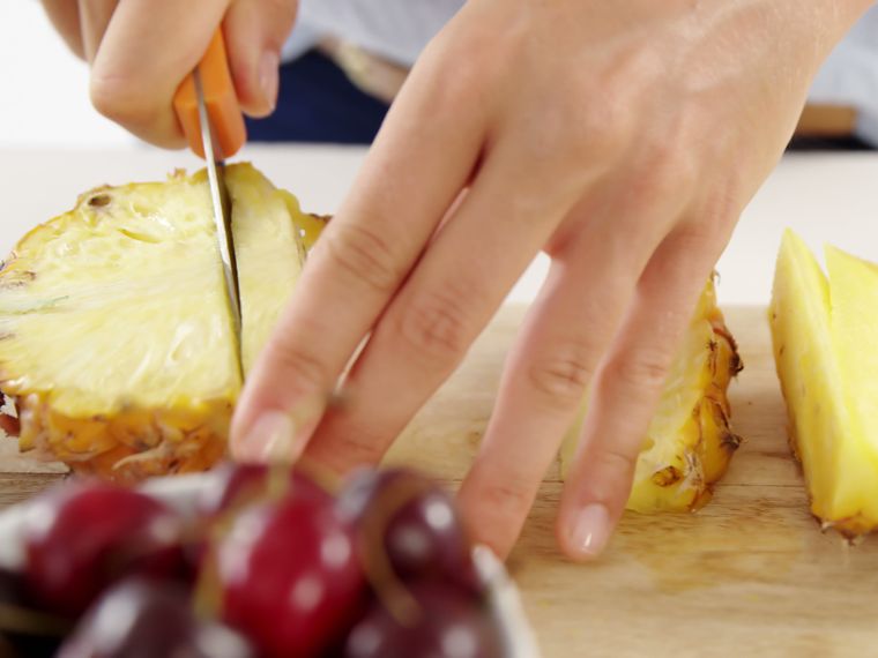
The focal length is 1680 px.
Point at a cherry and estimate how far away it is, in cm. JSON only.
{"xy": [96, 543], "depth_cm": 26.4}
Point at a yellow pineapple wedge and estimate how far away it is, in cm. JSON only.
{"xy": [825, 405], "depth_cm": 42.2}
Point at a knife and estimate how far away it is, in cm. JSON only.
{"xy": [216, 144], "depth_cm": 47.8}
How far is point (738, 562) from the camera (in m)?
0.422
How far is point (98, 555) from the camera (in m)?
0.263
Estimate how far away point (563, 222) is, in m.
0.397
